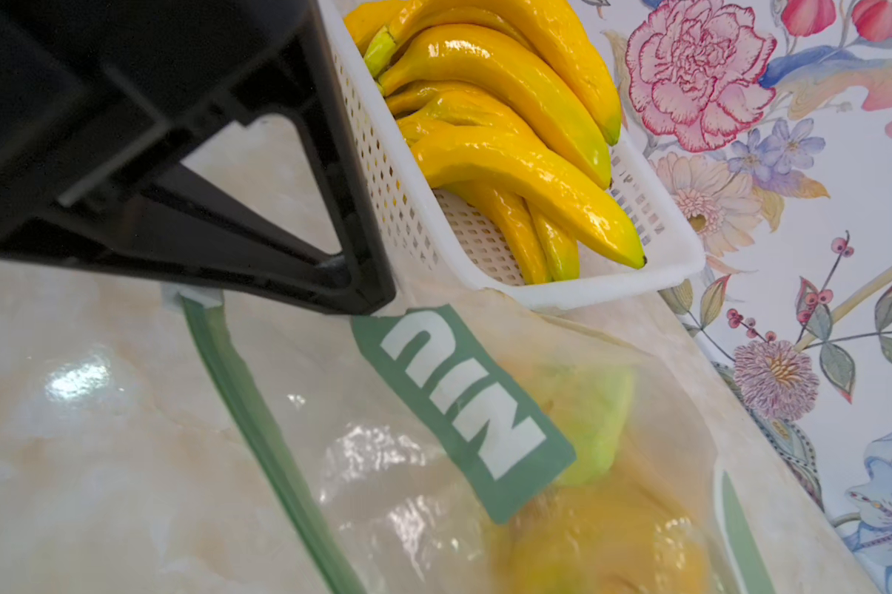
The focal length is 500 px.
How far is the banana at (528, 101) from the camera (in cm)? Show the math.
Real size ≈ 16.0 cm
Opposite edges: (406, 48), (599, 132)
Size in the image = √((599 - 406)² + (132 - 48)²) = 210 px
Depth = focal length × real size / size in the image = 500 × 16.0 / 210 = 38.1 cm
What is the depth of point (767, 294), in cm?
51.8
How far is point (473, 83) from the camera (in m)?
0.397
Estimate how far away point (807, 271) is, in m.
0.488
